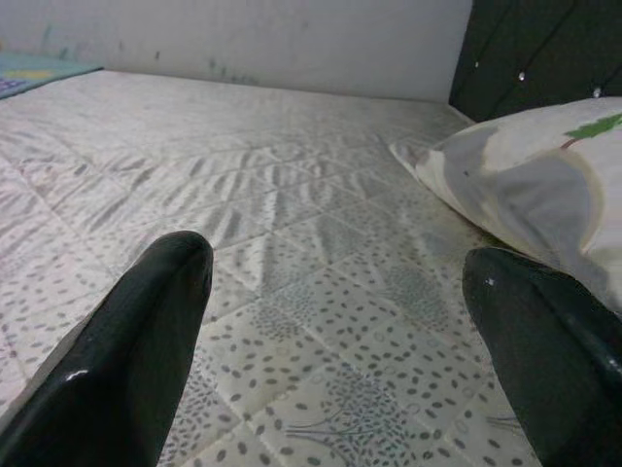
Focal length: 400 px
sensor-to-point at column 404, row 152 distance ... 88.7 centimeters.
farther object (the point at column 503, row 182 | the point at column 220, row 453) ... The point at column 503, row 182.
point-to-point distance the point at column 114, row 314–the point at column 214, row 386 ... 26.2 centimeters.
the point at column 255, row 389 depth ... 30.3 centimeters.
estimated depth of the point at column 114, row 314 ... 6.5 centimeters.
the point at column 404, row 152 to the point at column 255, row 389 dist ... 70.0 centimeters.
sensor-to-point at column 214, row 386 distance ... 30.2 centimeters.
